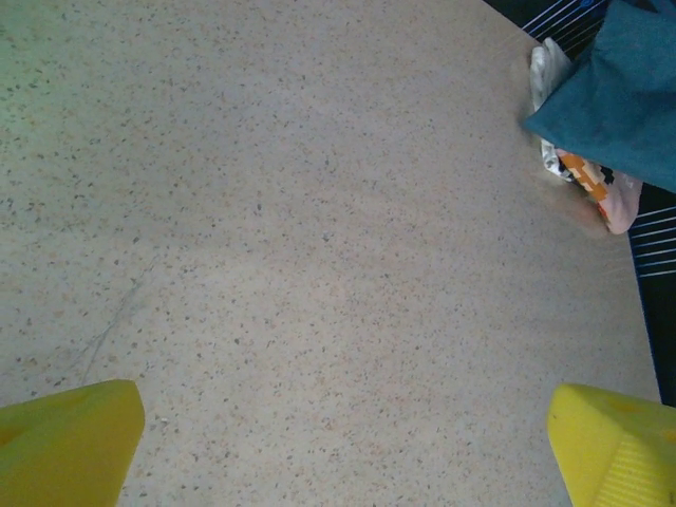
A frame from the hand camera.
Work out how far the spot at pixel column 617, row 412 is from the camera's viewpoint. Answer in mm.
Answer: Around 74 millimetres
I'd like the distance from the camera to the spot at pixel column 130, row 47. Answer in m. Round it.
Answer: Around 0.29 metres
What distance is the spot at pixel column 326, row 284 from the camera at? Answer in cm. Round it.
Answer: Around 35 centimetres
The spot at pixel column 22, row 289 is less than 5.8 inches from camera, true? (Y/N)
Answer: N
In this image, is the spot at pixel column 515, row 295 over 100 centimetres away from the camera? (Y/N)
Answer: N
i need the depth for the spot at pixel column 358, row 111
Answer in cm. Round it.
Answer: Around 41 centimetres
